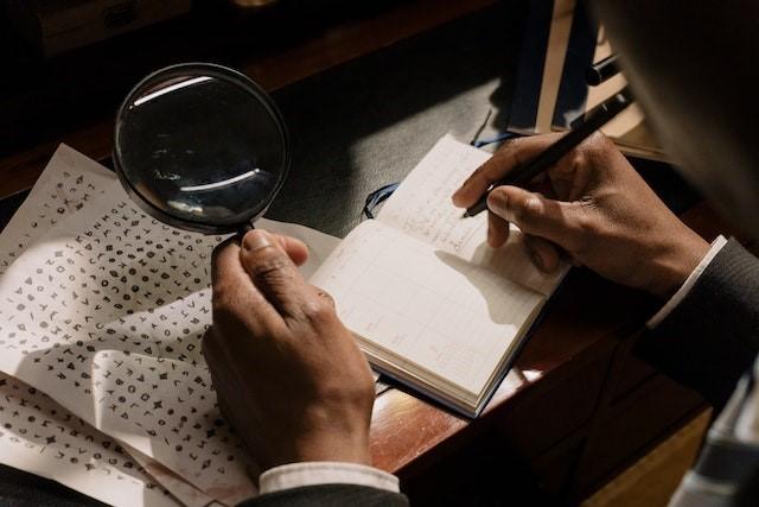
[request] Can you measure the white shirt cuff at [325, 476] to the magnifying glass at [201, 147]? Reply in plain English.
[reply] It's about 19.1 cm.
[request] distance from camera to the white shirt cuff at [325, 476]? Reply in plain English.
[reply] Approximately 66.3 cm.
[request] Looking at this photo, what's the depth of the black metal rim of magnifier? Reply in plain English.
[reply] Roughly 73.7 cm from the viewpoint.
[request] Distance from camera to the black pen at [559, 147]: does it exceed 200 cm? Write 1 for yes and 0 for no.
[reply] 0
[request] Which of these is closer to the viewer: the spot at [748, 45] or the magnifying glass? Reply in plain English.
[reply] The spot at [748, 45] is closer to the camera.
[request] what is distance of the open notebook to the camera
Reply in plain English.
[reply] The open notebook sits about 77.7 cm away.
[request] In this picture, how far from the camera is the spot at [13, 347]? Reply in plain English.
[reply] Roughly 72.8 cm from the viewpoint.
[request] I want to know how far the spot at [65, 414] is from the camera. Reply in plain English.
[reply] It's 72.4 cm away.
